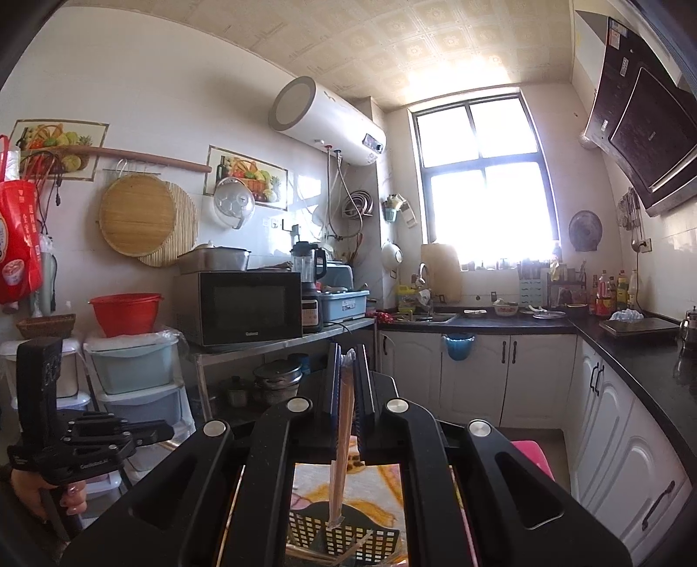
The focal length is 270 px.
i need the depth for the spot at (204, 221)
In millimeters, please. 1167
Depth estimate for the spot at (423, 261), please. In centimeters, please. 206.2
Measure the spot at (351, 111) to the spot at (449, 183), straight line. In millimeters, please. 1059
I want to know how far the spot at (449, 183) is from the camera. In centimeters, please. 207.7
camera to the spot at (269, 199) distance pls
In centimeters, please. 151.6
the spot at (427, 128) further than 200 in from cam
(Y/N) N
